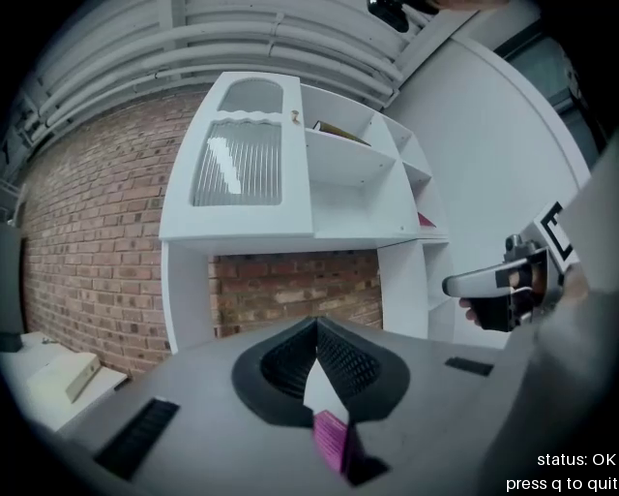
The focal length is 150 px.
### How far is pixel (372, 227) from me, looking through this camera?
About 0.648 metres.

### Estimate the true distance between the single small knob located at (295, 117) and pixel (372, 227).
About 0.531 metres.

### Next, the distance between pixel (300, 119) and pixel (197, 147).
About 0.276 metres.

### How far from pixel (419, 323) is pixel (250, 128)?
About 0.811 metres.

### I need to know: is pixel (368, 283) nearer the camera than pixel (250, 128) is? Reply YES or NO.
NO.

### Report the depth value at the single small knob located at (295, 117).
About 0.322 metres.

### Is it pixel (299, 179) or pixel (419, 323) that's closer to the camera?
Pixel (299, 179).

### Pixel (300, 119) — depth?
About 0.333 metres.

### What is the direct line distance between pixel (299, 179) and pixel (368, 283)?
About 0.604 metres.

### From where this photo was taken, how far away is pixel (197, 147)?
About 0.235 metres.

